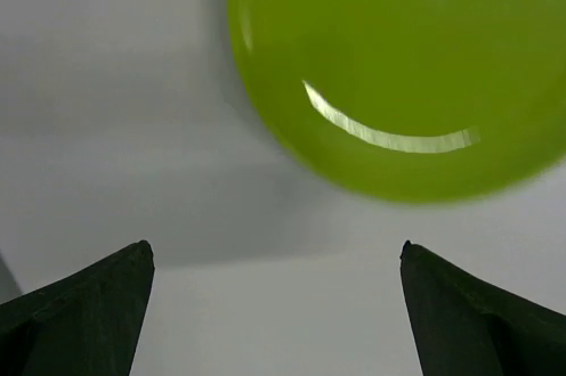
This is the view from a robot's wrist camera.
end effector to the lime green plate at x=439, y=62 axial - 7 cm
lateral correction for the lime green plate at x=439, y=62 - Right: 6 cm
